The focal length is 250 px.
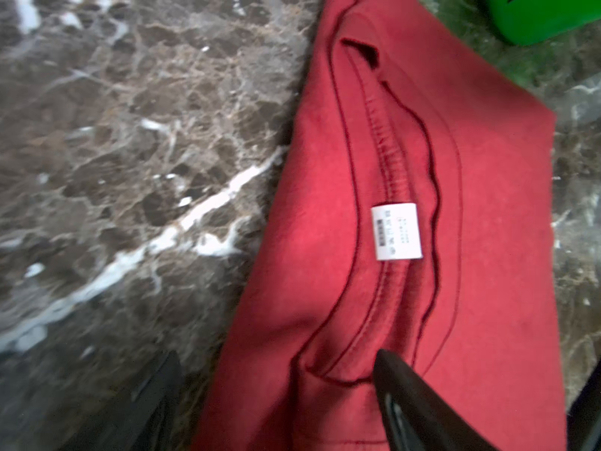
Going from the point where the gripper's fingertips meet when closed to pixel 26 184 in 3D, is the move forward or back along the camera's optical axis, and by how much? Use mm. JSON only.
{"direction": "back", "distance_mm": 18}

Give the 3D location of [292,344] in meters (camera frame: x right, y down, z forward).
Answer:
(-0.004, 0.046, 0.106)

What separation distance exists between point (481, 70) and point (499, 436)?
0.22 metres

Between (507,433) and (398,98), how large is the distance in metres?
0.19

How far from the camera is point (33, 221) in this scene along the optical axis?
7.8cm

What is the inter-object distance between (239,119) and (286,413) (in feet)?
0.40

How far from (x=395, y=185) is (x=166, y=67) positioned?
118mm

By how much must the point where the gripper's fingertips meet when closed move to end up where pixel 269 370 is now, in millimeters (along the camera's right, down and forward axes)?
(-3, 5, 4)

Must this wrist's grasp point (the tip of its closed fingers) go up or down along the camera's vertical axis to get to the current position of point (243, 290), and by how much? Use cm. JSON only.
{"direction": "up", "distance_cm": 2.2}

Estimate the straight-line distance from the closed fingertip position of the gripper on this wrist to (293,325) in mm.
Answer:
16

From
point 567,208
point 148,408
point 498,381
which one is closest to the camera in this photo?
point 148,408

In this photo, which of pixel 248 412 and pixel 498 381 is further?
pixel 498 381

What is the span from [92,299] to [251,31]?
13.5 centimetres

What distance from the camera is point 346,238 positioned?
123 mm

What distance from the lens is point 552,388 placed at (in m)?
0.18

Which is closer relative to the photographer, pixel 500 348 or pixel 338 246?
pixel 338 246

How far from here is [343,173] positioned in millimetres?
125

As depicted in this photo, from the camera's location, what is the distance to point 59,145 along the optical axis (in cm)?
8.3

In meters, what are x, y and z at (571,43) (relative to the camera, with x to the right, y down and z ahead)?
(0.324, -0.206, 0.333)

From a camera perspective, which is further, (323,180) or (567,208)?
(567,208)

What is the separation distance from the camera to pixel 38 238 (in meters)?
0.08

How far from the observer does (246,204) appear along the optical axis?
0.11m

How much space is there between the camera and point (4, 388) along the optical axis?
7.0 cm

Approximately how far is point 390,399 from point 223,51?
152mm

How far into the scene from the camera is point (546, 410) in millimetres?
177

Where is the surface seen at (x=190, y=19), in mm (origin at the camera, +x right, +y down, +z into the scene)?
(-52, -91, 112)

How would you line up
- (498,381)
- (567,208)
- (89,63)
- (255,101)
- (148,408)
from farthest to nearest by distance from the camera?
(567,208) → (498,381) → (255,101) → (89,63) → (148,408)
